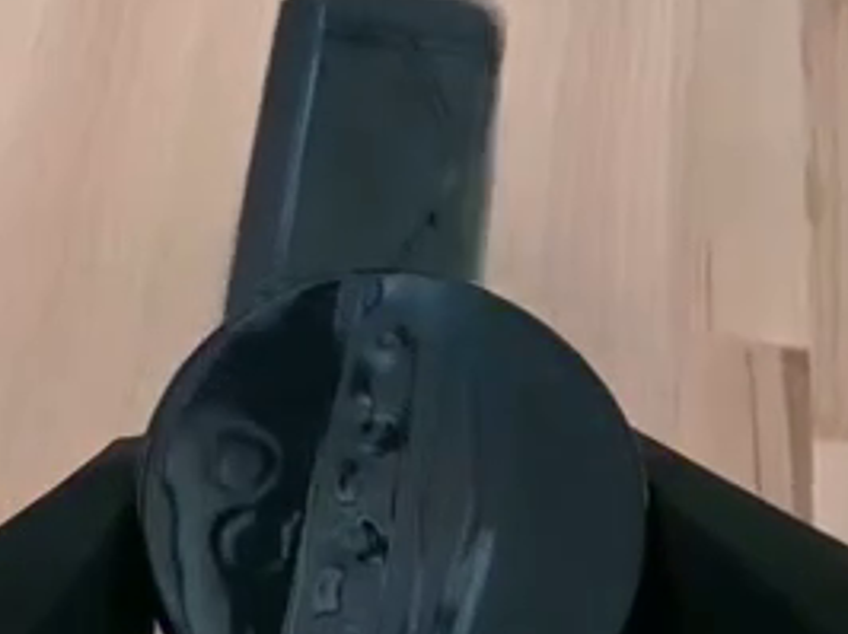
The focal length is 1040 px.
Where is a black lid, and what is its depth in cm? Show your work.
Position in the image: (390, 485)
Endpoints: (145, 524), (642, 524)
Span in pixels = 642 - 145 = 497 px
Physical span ≈ 4.1 cm
Depth = focal length * physical span / span in pixels = 1040 * 4.1 / 497 = 8.6 cm
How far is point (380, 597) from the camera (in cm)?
8.4
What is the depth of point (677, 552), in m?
0.083
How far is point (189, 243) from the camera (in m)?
0.219
